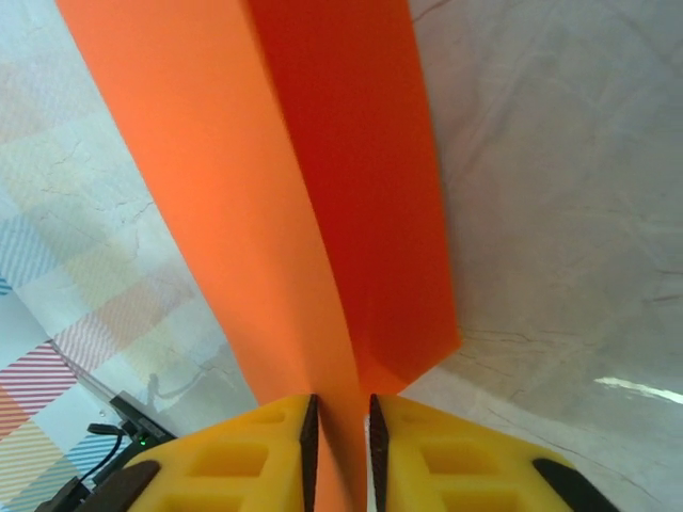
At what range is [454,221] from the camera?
0.075 meters

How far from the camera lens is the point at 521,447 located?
0.214 ft

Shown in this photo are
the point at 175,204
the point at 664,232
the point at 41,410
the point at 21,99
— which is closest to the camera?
the point at 664,232

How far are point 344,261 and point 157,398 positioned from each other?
0.326 meters

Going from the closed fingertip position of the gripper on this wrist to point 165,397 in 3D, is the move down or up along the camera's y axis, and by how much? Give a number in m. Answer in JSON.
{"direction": "down", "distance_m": 0.070}

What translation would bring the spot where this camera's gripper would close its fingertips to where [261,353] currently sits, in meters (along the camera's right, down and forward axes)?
(-0.024, -0.006, 0.035)

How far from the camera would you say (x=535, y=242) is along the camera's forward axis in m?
0.068

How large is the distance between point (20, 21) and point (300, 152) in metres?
0.129

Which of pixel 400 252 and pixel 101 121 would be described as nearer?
pixel 400 252

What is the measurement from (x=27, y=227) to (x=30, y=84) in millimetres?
170

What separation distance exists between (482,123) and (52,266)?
331mm

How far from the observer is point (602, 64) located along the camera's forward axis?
0.050m

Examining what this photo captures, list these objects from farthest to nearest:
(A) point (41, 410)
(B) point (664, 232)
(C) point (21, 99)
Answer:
(A) point (41, 410) > (C) point (21, 99) > (B) point (664, 232)

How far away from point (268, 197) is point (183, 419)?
0.984ft

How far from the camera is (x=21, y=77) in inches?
6.02

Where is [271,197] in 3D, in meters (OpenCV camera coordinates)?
(-0.012, -0.011, 0.075)

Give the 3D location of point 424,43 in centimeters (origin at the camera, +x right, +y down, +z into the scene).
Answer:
(1.3, -3.1, 6.1)

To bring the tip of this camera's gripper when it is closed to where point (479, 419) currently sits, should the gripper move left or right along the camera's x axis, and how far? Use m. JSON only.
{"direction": "right", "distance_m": 0.033}

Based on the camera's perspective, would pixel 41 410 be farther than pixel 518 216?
Yes

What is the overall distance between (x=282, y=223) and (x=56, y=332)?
1.752 ft

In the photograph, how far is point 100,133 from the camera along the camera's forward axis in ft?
0.457

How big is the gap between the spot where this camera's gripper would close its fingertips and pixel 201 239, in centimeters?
6.4

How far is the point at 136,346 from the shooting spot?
0.280 m

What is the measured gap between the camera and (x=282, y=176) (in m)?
0.068

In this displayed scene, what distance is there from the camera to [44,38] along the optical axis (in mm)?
127

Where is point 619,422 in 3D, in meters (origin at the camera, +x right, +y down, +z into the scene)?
(0.053, 0.031, 0.077)

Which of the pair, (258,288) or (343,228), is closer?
(343,228)
